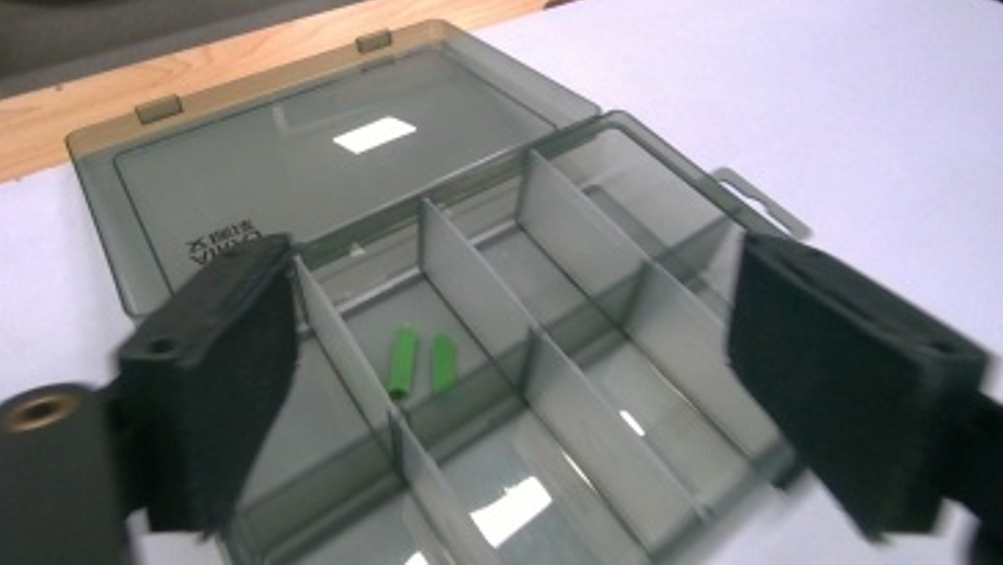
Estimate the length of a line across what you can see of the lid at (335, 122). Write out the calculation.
Physical span ≈ 20.0 cm
Edge pixels: (97, 228), (495, 52)
Span in pixels = √((495 - 97)² + (228 - 52)²) = 435 px
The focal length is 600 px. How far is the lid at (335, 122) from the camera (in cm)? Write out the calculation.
Depth = focal length × physical span / span in pixels = 600 × 20.0 / 435 = 27.6 cm
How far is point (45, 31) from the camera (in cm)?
143.4
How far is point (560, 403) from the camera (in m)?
0.183
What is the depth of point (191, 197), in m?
0.247
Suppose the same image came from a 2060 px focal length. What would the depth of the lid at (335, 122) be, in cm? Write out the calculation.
Depth = focal length × physical span / span in pixels = 2060 × 20.0 / 435 = 94.7 cm
